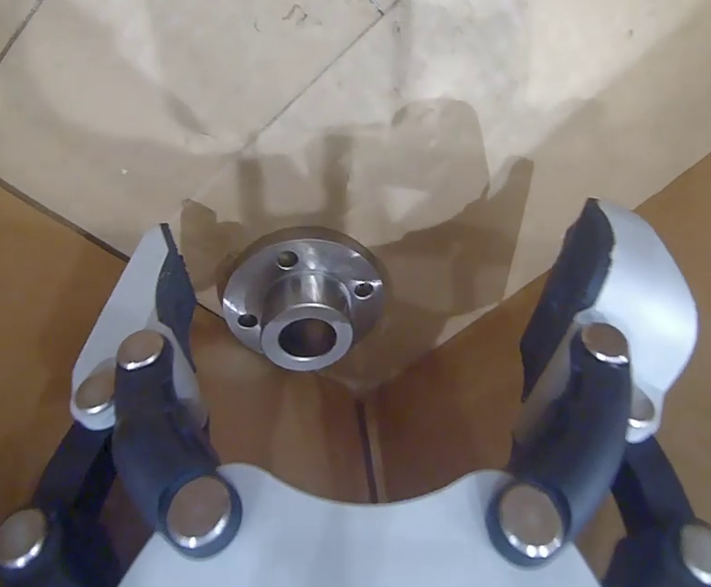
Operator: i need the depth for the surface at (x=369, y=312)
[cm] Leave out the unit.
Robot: 18.6
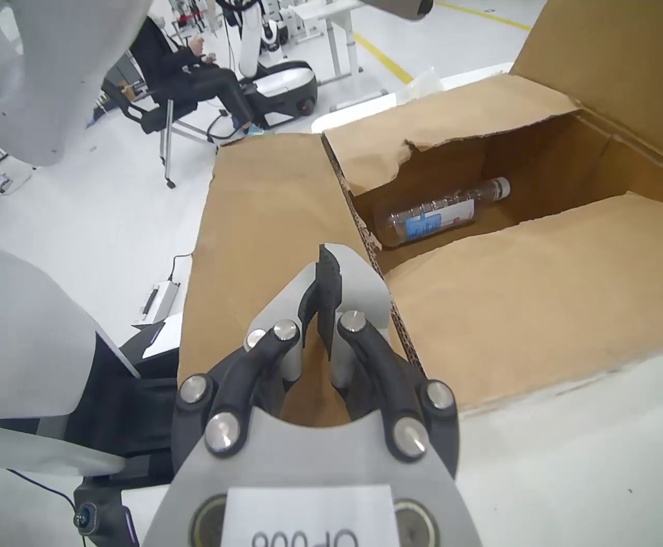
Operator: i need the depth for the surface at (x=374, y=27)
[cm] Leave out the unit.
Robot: 314.9
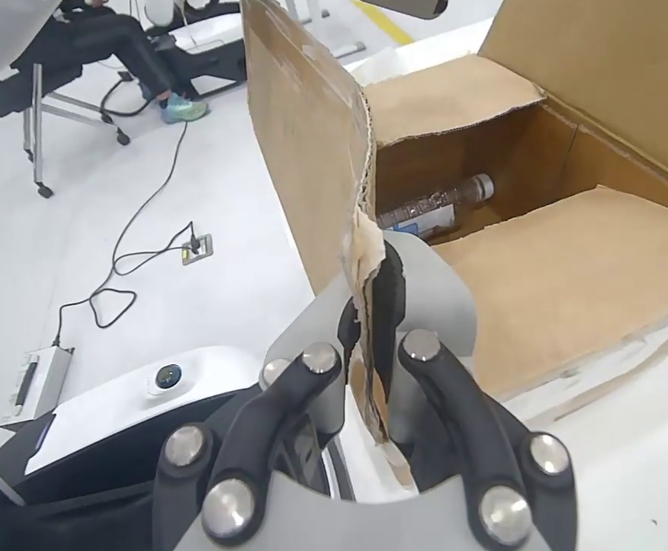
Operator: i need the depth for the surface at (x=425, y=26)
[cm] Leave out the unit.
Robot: 208.4
